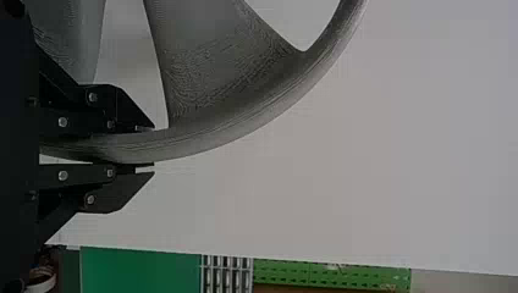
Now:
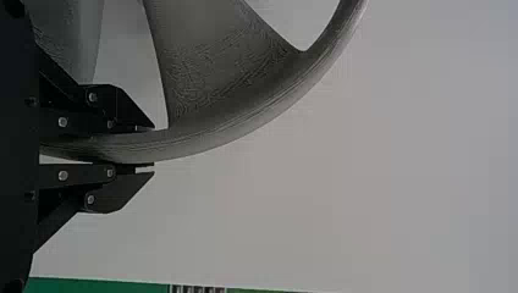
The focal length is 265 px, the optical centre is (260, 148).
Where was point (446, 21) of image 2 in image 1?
[418, 36]
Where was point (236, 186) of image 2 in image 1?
[248, 178]
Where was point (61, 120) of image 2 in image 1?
on the gripper
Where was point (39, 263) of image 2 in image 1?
[107, 237]
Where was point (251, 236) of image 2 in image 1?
[261, 217]
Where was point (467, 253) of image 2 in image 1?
[443, 230]
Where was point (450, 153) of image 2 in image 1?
[425, 147]
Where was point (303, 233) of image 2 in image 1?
[302, 215]
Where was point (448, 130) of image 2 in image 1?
[423, 127]
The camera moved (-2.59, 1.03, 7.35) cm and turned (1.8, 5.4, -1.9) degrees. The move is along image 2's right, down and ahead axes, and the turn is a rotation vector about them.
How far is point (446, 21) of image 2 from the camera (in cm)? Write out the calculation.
In image 1: (418, 36)
Lens distortion: small
Corrected for the turn = (418, 36) rotated by (-1.8, -5.4, 1.9) degrees = (387, 55)
Disparity in x = 387 - 446 = -59 px
Pixels from centre = 387 - 260 = 127 px
Depth = (focal length * move right - pixels from centre * move ahead) / disparity = (265 * (-2.59) - 127 * 7.35) / (-59) = (-686.35 - 933.45) / (-59) = -1619.8 / (-59) = 27.5 cm
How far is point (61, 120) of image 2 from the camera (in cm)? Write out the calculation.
In image 1: it moves with the camera, so can't triangulate
Depth ≈ 10.0 cm
